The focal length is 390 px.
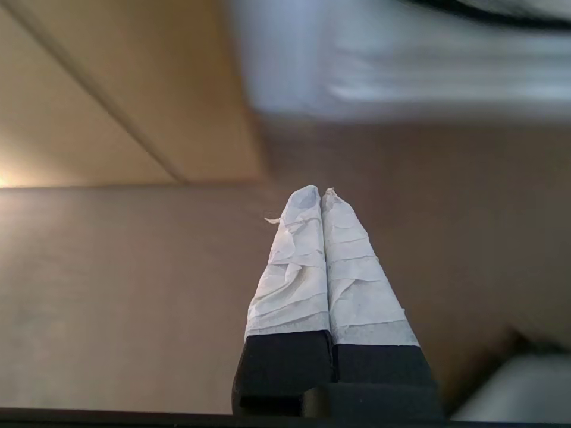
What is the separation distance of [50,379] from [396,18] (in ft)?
2.978

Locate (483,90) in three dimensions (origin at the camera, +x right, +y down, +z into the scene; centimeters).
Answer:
(35.2, -22.0, 69.2)

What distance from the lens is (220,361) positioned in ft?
2.204

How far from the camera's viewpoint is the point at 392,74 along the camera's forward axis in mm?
703

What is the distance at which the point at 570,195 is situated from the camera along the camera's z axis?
0.716 m

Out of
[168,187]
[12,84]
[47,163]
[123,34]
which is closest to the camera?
[123,34]

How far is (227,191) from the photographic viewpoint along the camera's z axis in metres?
0.739

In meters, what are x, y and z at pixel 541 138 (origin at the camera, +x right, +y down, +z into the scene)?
(0.489, -0.145, 0.742)

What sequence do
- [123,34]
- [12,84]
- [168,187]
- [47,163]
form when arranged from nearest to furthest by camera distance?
1. [123,34]
2. [12,84]
3. [47,163]
4. [168,187]

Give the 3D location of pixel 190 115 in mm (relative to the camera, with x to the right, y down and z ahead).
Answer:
(-118, -122, 475)

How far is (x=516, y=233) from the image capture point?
70.4 centimetres

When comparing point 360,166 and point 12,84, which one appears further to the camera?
point 360,166

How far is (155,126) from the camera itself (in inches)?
19.76

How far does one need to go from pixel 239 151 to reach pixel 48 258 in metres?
0.435

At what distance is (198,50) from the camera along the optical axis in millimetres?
357

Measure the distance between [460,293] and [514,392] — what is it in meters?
0.290

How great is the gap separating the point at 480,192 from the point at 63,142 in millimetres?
708

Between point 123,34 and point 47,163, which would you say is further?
point 47,163

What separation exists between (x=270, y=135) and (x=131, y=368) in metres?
0.500

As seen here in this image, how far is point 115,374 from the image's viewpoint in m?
0.671

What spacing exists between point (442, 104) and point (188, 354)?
64.4 centimetres

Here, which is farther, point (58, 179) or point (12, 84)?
point (58, 179)

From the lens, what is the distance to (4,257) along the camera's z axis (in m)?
0.721
